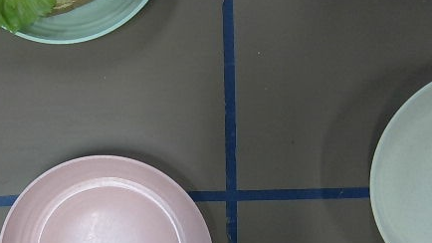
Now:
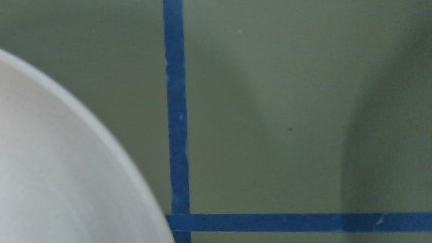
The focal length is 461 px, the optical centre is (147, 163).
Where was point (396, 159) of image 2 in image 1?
[348, 158]
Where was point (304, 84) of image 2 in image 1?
[300, 117]
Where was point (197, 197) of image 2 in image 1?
[241, 180]
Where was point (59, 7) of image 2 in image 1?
[164, 71]
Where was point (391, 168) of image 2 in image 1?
[346, 163]
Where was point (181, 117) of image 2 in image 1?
[232, 134]
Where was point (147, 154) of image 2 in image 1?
[212, 155]
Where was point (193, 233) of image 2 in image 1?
[238, 202]
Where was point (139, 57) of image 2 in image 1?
[210, 100]
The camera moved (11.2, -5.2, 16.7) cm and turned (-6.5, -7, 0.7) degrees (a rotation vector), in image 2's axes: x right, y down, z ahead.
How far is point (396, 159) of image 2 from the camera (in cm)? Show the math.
Match in image 1: (348, 158)
Lens distortion: small
With the camera's turn undone = (348, 158) rotated by (6.5, 7, -0.7) degrees = (421, 100)
Parallax in y = 100 - 159 = -59 px
Pixels from centre = 100 - 163 = -63 px
Depth = (focal length * move down - pixels from centre * move ahead) / parallax = (461 * (-5.2) - (-63) * 16.7) / (-59) = (-2397.2 - (-1052.1)) / (-59) = -1345.1 / (-59) = 22.8 cm
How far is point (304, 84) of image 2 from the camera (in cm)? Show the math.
Match in image 1: (300, 117)
Lens distortion: small
With the camera's turn undone = (300, 117) rotated by (6.5, 7, -0.7) degrees = (368, 57)
Parallax in x = 368 - 304 = 64 px
Pixels from centre = 368 - 147 = 221 px
Depth = (focal length * move right - pixels from centre * move ahead) / parallax = (461 * 11.2 - 221 * 16.7) / 64 = (5163.2 - 3690.7) / 64 = 1472.5 / 64 = 23.0 cm
